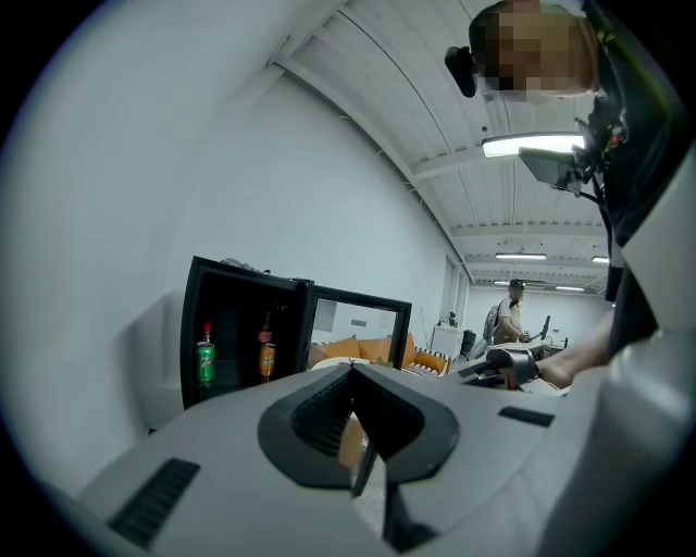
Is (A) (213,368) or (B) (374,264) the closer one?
(A) (213,368)

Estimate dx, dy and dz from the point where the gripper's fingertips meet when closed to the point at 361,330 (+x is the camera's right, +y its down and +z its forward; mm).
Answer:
(37, 129, 464)

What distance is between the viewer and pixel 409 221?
1.965m

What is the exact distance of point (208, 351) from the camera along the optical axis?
391 mm

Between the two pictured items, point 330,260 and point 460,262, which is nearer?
point 330,260

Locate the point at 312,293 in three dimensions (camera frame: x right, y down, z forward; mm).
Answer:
(-122, 45, 540)

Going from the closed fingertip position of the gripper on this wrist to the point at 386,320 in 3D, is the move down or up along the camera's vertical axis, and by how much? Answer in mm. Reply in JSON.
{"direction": "down", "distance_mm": 94}

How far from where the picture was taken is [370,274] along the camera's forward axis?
148.7 centimetres

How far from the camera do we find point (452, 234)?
277.6cm

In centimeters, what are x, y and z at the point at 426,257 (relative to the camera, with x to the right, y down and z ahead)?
(117.1, -33.8, 232.6)

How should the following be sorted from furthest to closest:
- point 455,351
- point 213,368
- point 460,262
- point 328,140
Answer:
point 460,262 → point 455,351 → point 328,140 → point 213,368

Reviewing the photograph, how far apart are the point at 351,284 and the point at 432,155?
5.837ft

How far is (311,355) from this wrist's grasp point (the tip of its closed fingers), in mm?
507

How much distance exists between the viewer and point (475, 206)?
2.023 meters

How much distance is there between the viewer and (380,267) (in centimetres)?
157.6

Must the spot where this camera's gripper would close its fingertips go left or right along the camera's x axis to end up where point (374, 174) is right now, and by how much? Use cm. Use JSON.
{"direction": "right", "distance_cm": 25.4}

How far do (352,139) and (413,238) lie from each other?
1.363m

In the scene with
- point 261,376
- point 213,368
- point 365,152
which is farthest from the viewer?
point 365,152

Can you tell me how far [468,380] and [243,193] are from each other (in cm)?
113.8

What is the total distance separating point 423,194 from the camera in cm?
200.8

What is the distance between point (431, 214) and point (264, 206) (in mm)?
2515

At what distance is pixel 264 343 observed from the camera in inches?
22.69

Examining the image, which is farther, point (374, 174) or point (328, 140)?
point (374, 174)

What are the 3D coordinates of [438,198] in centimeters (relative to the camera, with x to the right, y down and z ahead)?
(136.4, -123.7, 217.0)

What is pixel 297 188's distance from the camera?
0.987 m

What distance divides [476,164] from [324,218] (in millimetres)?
1685

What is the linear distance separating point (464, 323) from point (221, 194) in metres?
5.159
